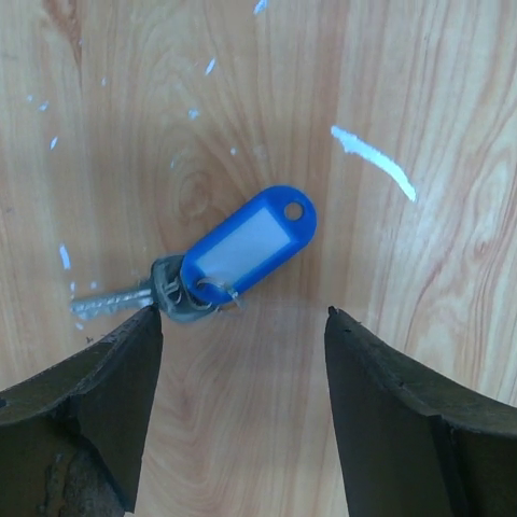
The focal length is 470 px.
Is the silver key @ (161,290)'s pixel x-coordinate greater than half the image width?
no

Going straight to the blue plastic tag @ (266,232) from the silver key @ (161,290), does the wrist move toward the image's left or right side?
right

